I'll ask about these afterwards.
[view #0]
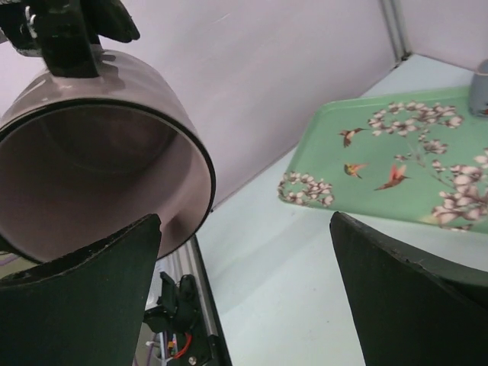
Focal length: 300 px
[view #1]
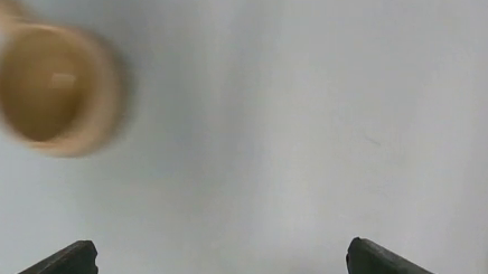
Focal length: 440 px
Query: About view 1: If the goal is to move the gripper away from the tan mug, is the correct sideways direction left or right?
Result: right
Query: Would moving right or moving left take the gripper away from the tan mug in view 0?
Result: right
